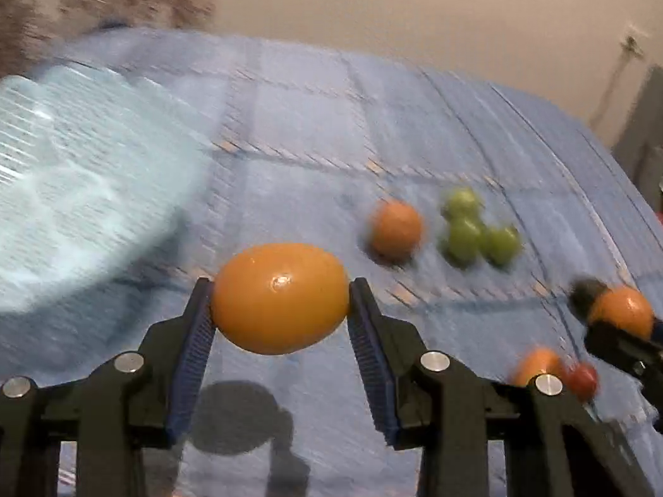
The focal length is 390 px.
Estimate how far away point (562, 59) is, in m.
1.06
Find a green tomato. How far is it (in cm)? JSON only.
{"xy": [464, 201], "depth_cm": 28.3}
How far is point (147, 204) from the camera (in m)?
0.23
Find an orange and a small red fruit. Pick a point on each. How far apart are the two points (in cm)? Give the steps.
Orange: pixel (281, 298), depth ≈ 10.3 cm
Small red fruit: pixel (583, 378), depth ≈ 17.0 cm
Offset across the image ≈ 21.3 cm
Depth offset = 17.0 - 10.3 = 6.7 cm
Straight-line distance = sqrt(offset across the image^2 + depth offset^2) = sqrt(21.3^2 + 6.7^2) = 22.3 cm
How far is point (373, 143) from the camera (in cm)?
35.5
